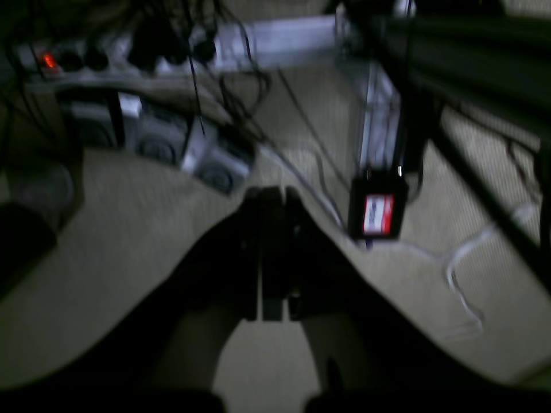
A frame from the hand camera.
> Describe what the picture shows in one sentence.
A dim, blurry view past a dark gripper shows a plain grayish surface with metal bars, tangled cables, some boxy gray devices and a small black object with a red and white front.
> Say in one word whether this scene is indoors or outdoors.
Indoors
> Check which of the spot at 166,246 and the spot at 11,49 is farther from the camera. Answer in a sentence.
Measured from the camera, the farther of the spot at 166,246 and the spot at 11,49 is the spot at 166,246.
> Depth of the point at 84,57 from the viewer? A rough figure will do. Answer in a sentence.
The camera sees the point at 84,57 at a depth of 487 mm.
